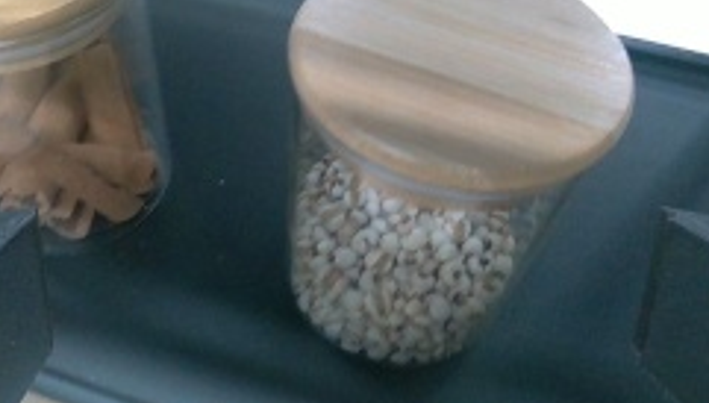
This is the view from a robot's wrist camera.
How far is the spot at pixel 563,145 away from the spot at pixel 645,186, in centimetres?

12.8 cm

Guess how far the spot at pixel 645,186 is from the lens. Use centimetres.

22.4 cm

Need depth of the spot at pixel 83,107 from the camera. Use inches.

5.8 in

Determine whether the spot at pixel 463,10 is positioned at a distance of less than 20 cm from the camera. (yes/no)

yes

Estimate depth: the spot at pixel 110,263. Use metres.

0.184 m

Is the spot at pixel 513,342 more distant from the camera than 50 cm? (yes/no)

no

